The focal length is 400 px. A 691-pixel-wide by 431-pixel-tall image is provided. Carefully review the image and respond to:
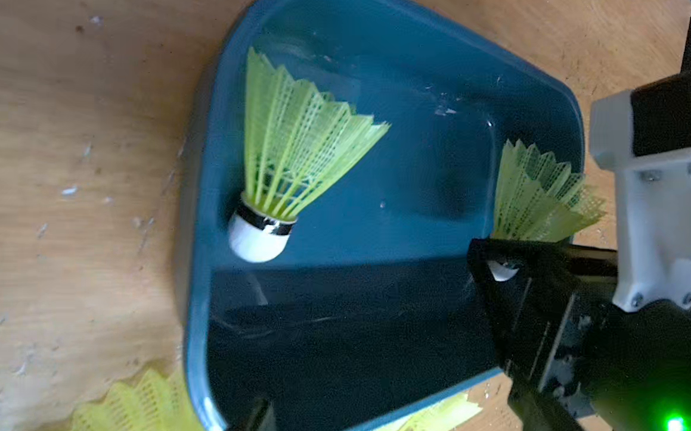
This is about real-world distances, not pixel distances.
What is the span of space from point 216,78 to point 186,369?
3.21 inches

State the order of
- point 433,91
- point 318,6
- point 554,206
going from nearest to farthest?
point 318,6 → point 554,206 → point 433,91

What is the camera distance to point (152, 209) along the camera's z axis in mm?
176

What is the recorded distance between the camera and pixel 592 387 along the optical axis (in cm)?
15.9

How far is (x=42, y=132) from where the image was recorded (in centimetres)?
15.1

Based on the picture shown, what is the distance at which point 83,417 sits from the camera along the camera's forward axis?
178mm

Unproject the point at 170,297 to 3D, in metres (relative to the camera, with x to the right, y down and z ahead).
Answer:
(-0.074, 0.033, 0.187)

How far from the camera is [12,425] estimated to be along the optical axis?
0.542ft

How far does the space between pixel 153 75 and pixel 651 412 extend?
0.23 metres

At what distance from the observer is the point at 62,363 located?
0.17 metres

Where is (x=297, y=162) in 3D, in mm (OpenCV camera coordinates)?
(-18, -20, 163)

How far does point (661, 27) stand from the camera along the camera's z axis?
1.641ft

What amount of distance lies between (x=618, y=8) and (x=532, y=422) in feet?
1.63

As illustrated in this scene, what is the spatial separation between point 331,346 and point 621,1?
0.47 meters

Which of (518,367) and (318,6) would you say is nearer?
(318,6)

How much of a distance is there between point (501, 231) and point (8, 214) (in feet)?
0.77

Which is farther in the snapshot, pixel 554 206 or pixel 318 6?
pixel 554 206

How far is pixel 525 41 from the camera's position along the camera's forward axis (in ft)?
1.01

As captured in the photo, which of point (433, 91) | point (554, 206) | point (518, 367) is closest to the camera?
point (518, 367)

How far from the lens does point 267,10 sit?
5.02 inches

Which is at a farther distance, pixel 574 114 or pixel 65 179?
pixel 574 114

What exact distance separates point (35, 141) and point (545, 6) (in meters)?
0.36

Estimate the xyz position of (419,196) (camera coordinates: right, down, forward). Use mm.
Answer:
(51, -12, 261)
